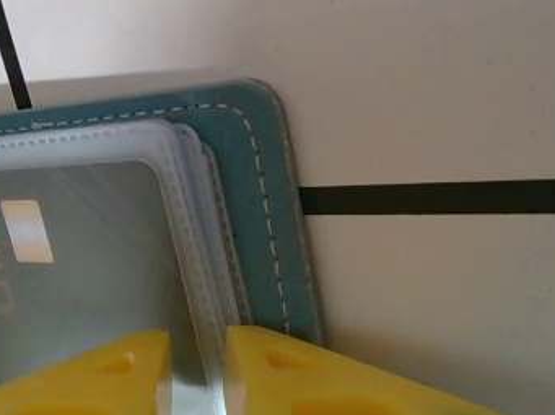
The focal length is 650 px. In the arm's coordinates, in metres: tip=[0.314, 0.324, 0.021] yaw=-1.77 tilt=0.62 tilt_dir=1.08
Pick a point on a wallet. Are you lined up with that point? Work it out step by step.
Wallet: at (270, 199)
Going straight down, the gripper lands at: (200, 361)
Error right in the image ≈ 0.008 m
Error up in the image ≈ 0.025 m
Image right, in the arm's axes = (cos(yaw), sin(yaw)) = (cos(-1.77), sin(-1.77)) = (-0.198, -0.980)
Image up, in the arm's axes = (-sin(yaw), cos(yaw)) = (0.980, -0.198)
Move = error right · image right + error up · image up = 0.008 · (-0.198, -0.980) + 0.025 · (0.980, -0.198) = (0.023, -0.013) m
New position = tip + move = (0.314, 0.324) + (0.023, -0.013) = (0.337, 0.311) m
Distance to move = √(0.023² + (-0.013)²) = 0.026 m
Lined up (within 0.02 m)? 0.026 ≥ 0.02, so no
